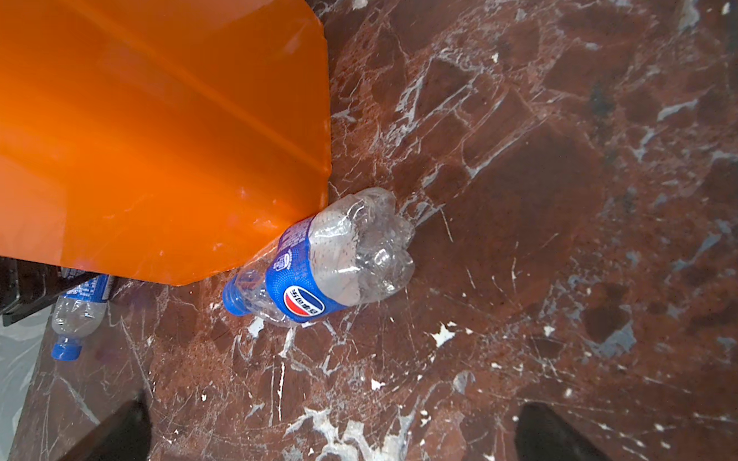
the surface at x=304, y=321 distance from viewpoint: 254 mm.
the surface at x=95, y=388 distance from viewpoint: 425 mm.
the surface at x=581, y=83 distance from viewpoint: 212 mm.
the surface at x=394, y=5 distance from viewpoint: 316 mm.
